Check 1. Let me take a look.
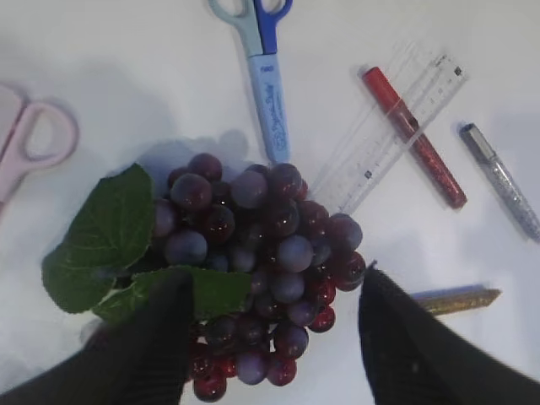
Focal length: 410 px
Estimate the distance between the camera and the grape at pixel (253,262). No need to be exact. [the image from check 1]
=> about 22 cm
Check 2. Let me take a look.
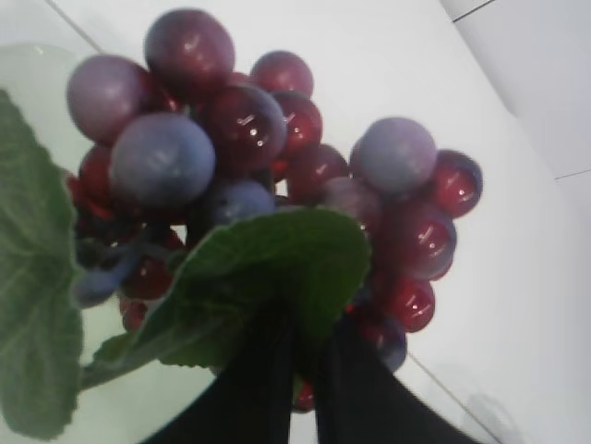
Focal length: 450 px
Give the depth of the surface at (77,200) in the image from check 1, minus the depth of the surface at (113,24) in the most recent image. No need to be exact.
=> -12 cm
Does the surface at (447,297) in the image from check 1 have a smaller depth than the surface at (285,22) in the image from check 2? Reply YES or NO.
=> YES
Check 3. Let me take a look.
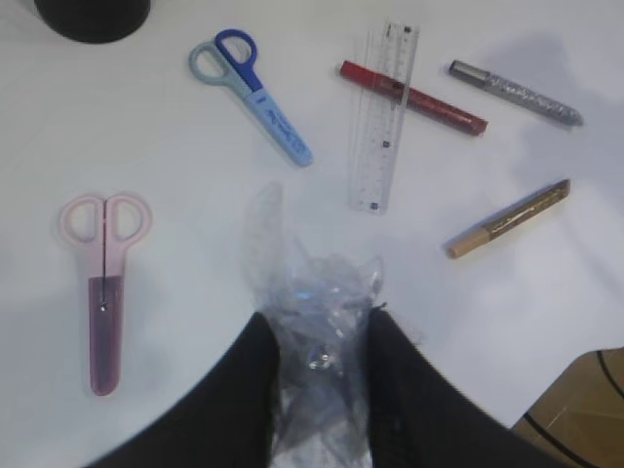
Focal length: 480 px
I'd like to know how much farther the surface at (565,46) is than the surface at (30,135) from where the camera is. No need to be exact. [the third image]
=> about 14 cm
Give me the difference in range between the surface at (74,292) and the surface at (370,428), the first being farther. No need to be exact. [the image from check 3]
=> about 19 cm
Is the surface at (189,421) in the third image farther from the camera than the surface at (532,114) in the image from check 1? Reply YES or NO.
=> NO
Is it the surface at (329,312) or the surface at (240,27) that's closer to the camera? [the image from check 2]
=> the surface at (329,312)
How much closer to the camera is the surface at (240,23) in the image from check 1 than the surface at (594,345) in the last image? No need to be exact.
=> 13 cm
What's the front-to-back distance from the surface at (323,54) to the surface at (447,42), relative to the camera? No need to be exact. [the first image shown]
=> about 4 cm
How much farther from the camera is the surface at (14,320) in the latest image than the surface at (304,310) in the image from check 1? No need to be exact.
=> 6 cm
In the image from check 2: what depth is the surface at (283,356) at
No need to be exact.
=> about 9 cm
